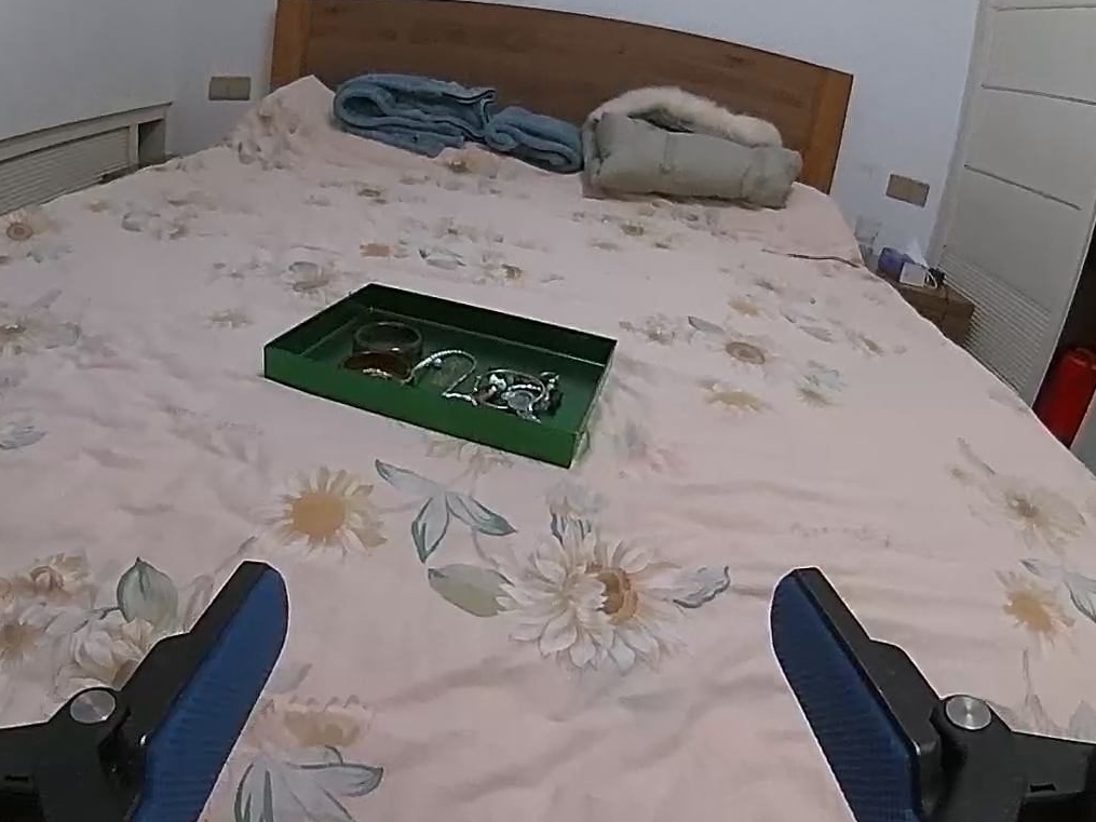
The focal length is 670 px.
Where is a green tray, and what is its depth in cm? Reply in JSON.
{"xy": [494, 334], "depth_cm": 74.8}
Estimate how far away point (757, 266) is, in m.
1.252
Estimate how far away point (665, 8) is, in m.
1.796
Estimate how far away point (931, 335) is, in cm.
104.7
